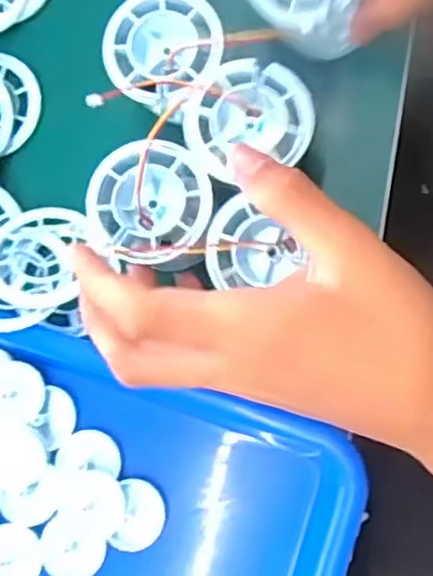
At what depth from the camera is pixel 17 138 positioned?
1.243 feet

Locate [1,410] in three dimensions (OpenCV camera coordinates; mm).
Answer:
(-105, 59, 368)

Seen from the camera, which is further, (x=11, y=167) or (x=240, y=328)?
(x=11, y=167)

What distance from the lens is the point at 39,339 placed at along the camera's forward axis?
353mm

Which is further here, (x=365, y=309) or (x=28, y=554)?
(x=28, y=554)

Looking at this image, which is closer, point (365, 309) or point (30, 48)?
point (365, 309)

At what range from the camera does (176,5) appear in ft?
1.050

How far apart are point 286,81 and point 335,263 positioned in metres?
0.097

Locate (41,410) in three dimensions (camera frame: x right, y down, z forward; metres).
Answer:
(-0.085, 0.059, 0.365)

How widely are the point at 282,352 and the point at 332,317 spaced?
2.2 cm

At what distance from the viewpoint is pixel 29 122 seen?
1.251 ft

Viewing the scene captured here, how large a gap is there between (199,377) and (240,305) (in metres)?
0.036

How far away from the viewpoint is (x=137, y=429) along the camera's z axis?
0.363m

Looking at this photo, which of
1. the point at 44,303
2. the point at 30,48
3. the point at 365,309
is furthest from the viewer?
the point at 30,48

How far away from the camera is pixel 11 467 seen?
1.198ft

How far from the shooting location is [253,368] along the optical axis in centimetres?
26.7

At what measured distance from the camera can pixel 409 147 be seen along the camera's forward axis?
1.713 feet

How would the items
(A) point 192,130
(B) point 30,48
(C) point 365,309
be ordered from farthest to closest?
(B) point 30,48
(A) point 192,130
(C) point 365,309

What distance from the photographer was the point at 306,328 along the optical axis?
0.257 meters

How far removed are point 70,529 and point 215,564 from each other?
0.071 meters

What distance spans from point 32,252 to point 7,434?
8.9 cm

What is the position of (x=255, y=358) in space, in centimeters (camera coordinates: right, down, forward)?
(1.5, 2.5, 26.4)
